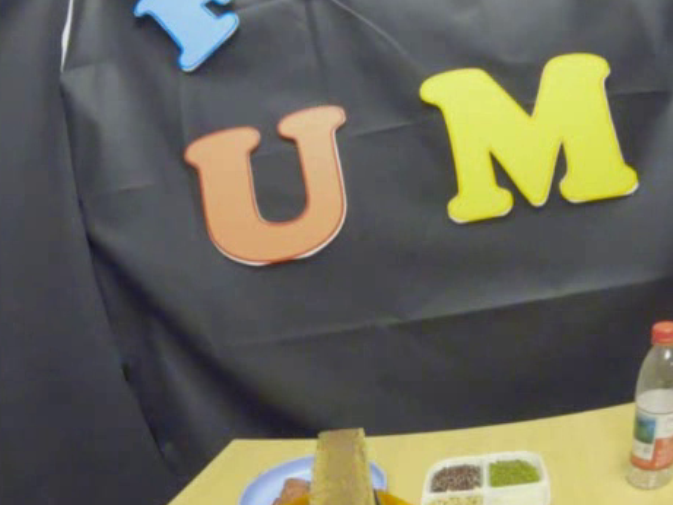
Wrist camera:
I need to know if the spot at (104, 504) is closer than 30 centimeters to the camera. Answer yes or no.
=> No.
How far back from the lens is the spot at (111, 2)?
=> 91.7 centimeters.
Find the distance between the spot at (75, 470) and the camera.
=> 71.4 centimeters.
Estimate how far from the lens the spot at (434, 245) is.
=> 82.6 centimeters.
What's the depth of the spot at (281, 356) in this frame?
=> 88.1 centimeters.
